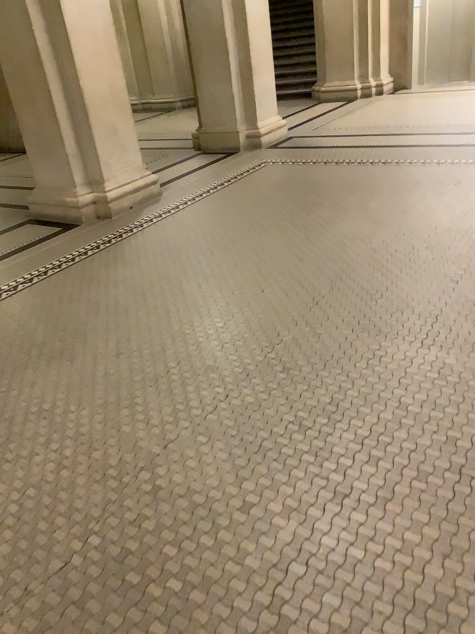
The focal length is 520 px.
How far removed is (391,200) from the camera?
165 inches

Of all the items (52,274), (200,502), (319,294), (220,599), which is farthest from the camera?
(52,274)

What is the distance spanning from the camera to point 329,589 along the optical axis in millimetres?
1370

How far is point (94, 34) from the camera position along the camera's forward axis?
168 inches

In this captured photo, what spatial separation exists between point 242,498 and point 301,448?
29 cm

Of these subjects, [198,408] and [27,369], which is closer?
[198,408]

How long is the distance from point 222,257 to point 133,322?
36.7 inches

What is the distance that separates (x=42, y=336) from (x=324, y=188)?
2922mm

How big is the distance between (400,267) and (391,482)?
167cm

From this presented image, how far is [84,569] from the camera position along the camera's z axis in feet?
4.99

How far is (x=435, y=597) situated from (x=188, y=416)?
1.08m

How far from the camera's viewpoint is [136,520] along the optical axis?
165 centimetres

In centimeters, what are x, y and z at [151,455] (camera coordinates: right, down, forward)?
(-31, 53, 191)

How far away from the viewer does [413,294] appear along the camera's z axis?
2729 mm

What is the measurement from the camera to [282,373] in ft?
7.43

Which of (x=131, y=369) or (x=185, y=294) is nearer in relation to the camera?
(x=131, y=369)

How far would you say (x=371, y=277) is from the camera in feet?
9.82

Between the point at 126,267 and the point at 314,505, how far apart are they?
244cm

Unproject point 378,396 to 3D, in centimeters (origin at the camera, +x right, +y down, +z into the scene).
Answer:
(55, 34, 204)

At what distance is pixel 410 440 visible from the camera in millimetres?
1805

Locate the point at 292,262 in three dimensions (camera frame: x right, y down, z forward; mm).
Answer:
(355, -304, 3344)

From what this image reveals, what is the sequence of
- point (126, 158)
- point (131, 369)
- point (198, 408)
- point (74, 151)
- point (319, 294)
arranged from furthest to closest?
point (126, 158), point (74, 151), point (319, 294), point (131, 369), point (198, 408)

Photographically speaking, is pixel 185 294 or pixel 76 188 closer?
pixel 185 294
